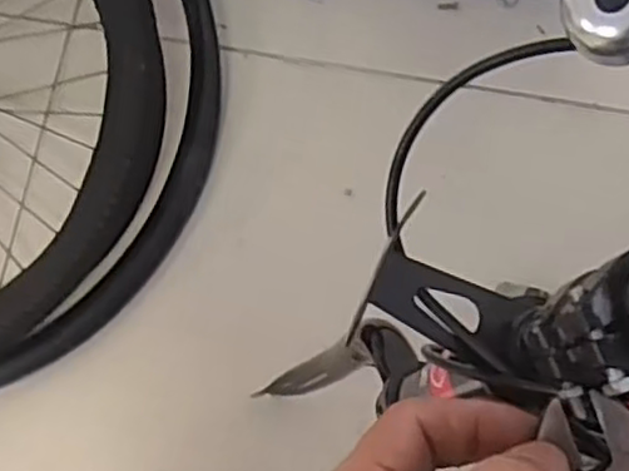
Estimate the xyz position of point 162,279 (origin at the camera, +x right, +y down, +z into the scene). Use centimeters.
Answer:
(-14.5, 4.3, 79.9)

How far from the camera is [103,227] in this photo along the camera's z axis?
74.9 centimetres

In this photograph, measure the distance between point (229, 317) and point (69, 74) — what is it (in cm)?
31.9

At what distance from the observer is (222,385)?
77.6 cm

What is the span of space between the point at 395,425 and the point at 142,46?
22.78 inches

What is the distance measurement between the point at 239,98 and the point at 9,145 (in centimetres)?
23.3

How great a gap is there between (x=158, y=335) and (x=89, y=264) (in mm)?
91

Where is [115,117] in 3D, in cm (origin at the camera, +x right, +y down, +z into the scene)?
(-17.6, -10.4, 75.3)

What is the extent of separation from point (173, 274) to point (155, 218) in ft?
0.190

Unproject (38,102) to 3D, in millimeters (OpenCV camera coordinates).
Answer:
(-280, -135, 866)

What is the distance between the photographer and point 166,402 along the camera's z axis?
777 millimetres

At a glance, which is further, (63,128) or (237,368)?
(63,128)

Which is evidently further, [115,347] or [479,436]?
[115,347]

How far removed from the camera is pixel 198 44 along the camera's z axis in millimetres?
823

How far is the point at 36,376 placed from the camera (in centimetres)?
78.0

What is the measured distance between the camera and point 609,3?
0.792 feet

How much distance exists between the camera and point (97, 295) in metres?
0.790

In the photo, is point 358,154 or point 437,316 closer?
point 437,316

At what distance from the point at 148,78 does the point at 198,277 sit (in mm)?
189

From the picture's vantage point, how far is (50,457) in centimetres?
77.5

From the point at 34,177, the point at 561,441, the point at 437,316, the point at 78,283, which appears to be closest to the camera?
the point at 561,441

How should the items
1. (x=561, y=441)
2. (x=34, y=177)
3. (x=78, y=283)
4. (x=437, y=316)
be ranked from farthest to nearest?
(x=34, y=177) → (x=78, y=283) → (x=437, y=316) → (x=561, y=441)

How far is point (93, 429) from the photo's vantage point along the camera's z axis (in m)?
0.779
